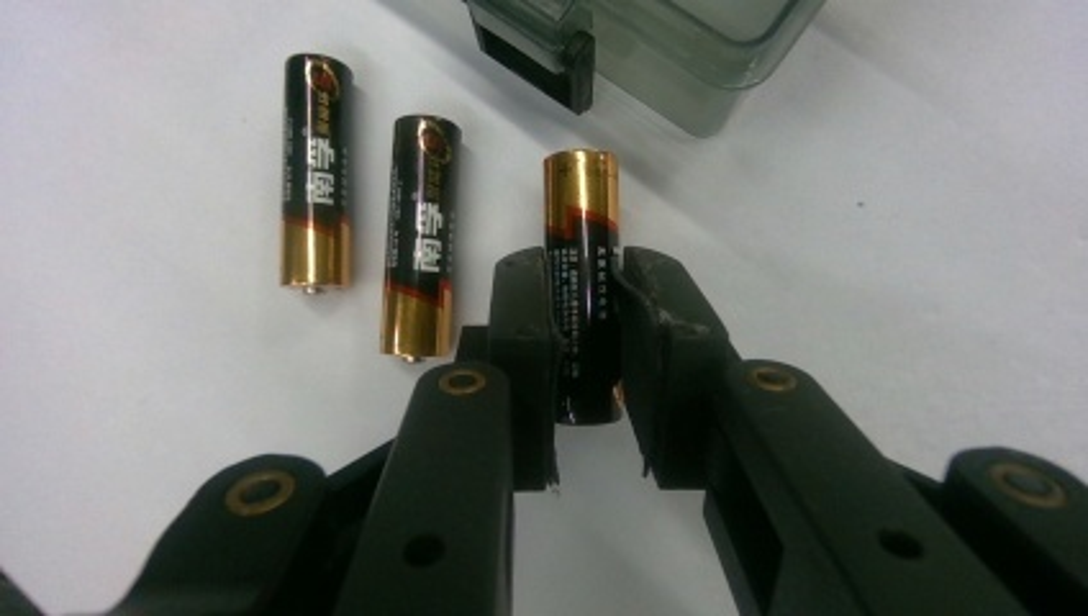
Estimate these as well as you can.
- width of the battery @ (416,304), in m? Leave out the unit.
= 0.013
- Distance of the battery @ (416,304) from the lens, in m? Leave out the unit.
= 0.112
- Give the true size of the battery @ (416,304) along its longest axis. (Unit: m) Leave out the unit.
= 0.049
